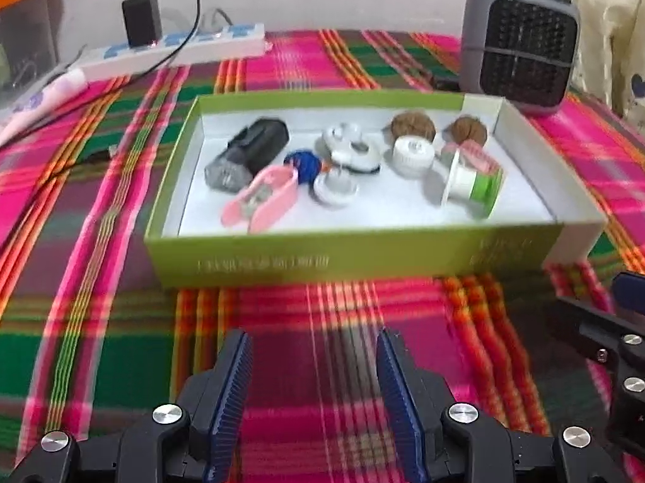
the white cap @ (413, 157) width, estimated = 3 cm
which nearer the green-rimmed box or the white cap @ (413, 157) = The green-rimmed box
